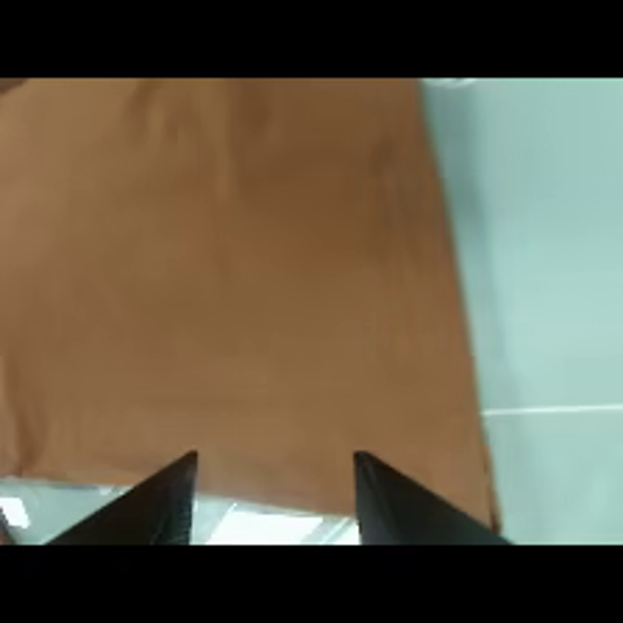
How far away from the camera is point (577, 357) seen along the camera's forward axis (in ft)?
0.721

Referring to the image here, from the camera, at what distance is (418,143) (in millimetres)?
227

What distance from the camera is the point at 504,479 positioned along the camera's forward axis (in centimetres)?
24.9

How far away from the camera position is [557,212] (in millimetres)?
209

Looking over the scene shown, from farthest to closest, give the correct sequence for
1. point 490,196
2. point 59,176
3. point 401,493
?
point 59,176 > point 490,196 > point 401,493

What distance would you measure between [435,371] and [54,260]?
227 millimetres

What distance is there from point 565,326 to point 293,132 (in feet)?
0.413

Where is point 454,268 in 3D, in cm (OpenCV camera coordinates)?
(6.8, -2.9, 23.4)

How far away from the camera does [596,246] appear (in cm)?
20.6

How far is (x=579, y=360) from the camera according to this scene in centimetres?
21.9

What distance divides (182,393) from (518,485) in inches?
6.73

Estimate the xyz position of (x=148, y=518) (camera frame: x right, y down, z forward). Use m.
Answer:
(-0.027, 0.039, 0.142)

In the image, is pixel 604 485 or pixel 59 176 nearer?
pixel 604 485

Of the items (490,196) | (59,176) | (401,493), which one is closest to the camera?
(401,493)

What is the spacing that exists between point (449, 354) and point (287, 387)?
8.0 centimetres

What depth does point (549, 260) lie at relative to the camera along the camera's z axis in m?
0.215

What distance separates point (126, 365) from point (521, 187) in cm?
22.7

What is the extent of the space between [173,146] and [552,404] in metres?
0.192

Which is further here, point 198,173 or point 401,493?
point 198,173

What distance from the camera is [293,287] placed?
10.85 inches

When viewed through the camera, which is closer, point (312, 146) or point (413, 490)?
point (413, 490)

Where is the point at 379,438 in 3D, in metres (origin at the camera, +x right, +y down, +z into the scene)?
(0.047, 0.040, 0.275)

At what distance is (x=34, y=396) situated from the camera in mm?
402
